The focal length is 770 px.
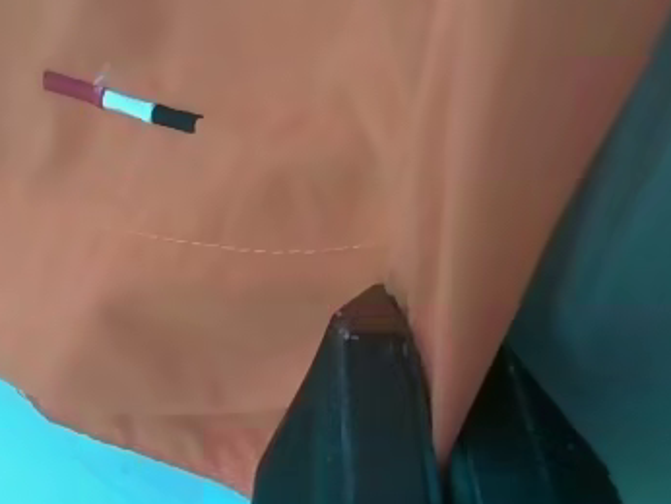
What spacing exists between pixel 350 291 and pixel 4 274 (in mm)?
70

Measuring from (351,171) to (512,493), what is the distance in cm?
4.5

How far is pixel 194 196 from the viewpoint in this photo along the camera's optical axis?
0.11 meters

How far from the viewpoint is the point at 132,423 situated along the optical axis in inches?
4.69

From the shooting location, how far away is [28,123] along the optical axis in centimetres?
12.4

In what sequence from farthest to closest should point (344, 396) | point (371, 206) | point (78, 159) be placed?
point (78, 159)
point (371, 206)
point (344, 396)

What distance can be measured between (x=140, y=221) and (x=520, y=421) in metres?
0.07

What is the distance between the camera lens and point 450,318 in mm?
73

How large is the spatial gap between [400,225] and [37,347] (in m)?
0.07

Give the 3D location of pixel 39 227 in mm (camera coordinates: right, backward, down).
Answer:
(-49, -126, -4)

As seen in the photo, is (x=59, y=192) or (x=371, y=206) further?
(x=59, y=192)

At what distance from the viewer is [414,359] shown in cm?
7.3

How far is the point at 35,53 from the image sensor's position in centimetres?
11.8

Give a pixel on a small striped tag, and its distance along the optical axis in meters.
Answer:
[125, 103], 0.112 meters

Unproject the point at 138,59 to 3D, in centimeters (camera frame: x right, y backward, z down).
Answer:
(-2.8, -10.8, -2.7)

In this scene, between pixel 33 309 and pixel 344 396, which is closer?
pixel 344 396

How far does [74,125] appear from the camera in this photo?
4.65 inches

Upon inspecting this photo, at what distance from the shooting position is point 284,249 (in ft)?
0.33
